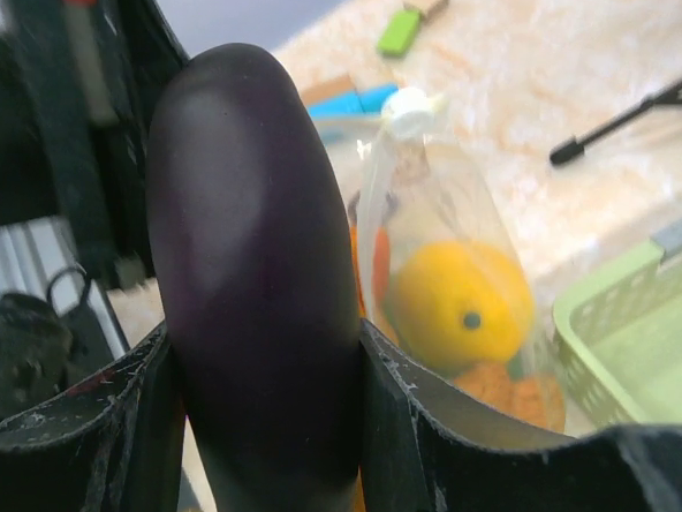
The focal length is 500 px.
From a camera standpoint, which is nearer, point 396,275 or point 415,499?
point 415,499

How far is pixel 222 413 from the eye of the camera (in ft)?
0.344

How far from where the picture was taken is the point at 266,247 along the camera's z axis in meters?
0.094

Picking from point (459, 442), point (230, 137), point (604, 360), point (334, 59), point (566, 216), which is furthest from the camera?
point (334, 59)

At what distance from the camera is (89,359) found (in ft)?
1.254

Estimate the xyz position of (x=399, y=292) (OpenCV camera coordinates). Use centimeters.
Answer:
(2.4, 1.5, 21.7)

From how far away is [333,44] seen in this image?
514 millimetres

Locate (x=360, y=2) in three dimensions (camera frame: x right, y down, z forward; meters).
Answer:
(0.020, -0.271, 0.537)

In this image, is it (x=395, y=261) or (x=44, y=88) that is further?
(x=395, y=261)

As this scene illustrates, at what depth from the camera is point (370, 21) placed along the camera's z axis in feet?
1.700

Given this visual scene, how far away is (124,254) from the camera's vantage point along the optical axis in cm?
13.5

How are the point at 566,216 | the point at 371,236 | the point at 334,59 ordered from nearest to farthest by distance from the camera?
1. the point at 371,236
2. the point at 566,216
3. the point at 334,59

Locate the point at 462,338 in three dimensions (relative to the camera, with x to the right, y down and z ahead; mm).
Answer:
(49, 34, 211)

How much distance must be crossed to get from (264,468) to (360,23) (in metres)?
0.504

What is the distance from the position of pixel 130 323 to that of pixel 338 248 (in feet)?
1.134

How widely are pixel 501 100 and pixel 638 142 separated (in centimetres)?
10.5

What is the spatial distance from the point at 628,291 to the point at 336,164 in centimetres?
24.2

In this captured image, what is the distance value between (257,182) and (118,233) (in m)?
0.063

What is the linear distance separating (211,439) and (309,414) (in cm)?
2.4

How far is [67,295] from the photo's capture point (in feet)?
1.382

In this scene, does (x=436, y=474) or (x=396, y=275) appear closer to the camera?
(x=436, y=474)

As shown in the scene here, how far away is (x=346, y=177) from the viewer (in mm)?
423

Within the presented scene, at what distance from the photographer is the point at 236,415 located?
10.4cm
